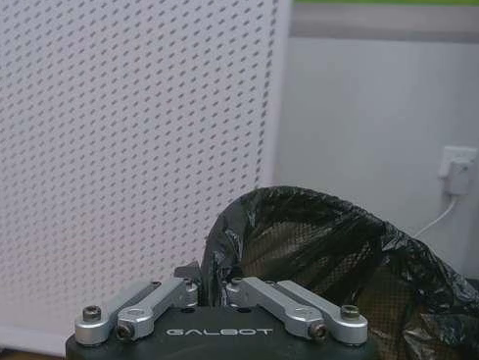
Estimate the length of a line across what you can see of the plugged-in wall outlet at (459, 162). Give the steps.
Real size ≈ 8.3 cm
Opposite edges: (441, 162), (474, 162)
Size in the image = 474 - 441 = 33 px
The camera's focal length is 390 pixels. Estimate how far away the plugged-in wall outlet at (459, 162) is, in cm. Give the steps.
Distance from the camera = focal length * real size / size in the image = 390 * 8.3 / 33 = 98.1 cm
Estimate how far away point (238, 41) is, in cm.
53.8
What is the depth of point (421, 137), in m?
1.018
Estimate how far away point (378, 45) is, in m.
0.980
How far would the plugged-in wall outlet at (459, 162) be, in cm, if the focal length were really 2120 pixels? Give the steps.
Distance from the camera = focal length * real size / size in the image = 2120 * 8.3 / 33 = 533.2 cm
